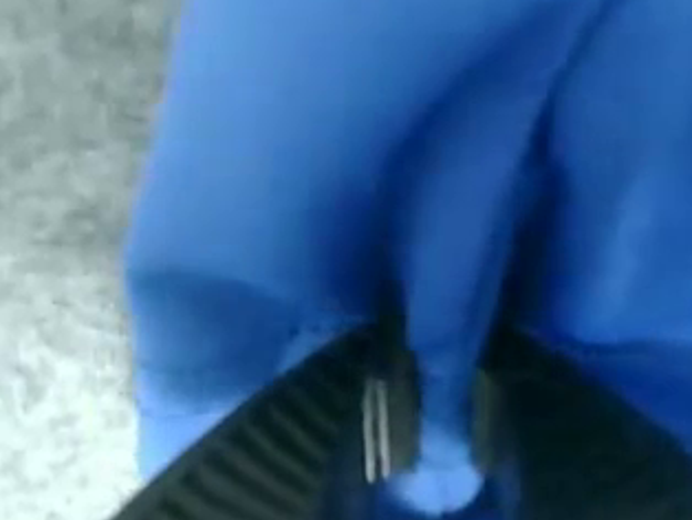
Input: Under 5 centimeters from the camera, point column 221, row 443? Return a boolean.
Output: False
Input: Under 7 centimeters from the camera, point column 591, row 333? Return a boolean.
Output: False
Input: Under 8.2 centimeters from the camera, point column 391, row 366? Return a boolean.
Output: False
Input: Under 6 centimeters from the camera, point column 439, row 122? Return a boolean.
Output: False
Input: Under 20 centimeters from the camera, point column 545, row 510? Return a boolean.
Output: True
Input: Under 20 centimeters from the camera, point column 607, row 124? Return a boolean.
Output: True
